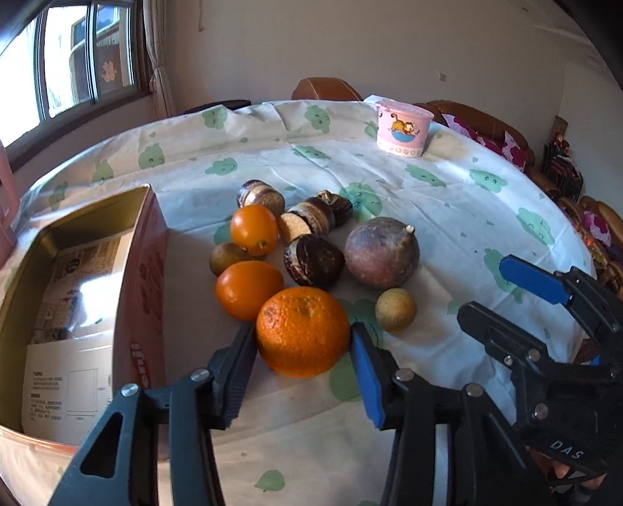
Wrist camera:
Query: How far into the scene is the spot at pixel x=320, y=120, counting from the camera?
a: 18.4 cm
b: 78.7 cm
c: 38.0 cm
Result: c
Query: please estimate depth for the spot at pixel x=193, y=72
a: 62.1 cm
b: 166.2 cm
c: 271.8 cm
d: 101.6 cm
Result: b
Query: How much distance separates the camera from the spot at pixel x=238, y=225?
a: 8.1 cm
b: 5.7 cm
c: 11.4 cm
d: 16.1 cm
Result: d
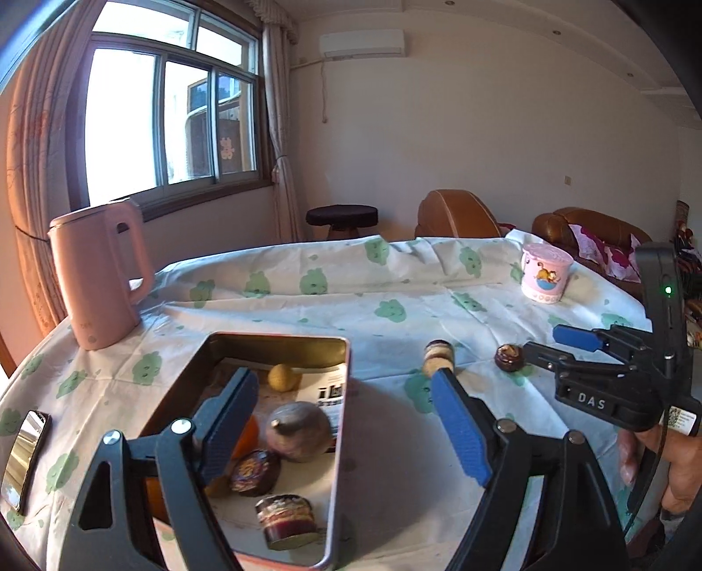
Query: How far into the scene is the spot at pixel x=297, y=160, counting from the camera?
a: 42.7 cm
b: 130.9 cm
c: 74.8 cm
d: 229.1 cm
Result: d
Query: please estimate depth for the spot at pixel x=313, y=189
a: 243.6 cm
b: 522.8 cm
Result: a
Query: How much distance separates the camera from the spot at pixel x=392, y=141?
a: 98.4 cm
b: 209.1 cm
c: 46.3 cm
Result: b
